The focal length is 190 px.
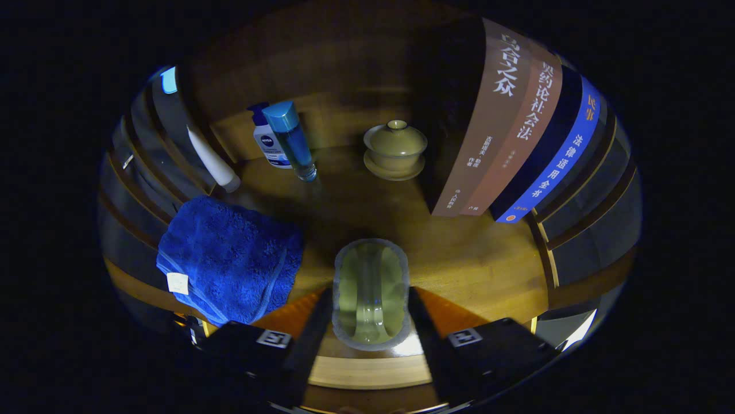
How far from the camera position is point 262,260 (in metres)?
0.15

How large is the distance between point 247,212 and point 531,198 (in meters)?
0.32

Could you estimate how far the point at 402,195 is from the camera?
0.814 feet

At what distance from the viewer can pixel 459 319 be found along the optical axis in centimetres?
8.4

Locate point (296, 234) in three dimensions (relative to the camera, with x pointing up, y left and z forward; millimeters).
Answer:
(-23, 79, 185)

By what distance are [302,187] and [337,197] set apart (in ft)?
0.20

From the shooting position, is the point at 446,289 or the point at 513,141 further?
the point at 446,289

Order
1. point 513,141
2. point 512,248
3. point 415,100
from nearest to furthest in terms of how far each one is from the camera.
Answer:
point 513,141 < point 512,248 < point 415,100

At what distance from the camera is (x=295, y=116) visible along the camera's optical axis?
0.17m

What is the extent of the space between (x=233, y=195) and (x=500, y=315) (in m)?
0.44

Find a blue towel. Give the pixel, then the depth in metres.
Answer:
(229, 258), 0.140 metres

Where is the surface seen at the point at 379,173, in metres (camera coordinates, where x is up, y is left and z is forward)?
(0.064, -0.011, 0.250)

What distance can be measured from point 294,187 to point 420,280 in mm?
225

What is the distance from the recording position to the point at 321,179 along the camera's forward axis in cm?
26.9

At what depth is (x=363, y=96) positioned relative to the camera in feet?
0.70

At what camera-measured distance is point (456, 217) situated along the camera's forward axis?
0.742 ft

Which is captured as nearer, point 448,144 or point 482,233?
point 448,144

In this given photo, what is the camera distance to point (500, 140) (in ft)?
0.36

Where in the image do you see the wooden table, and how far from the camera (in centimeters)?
(476, 258), 19.5 centimeters
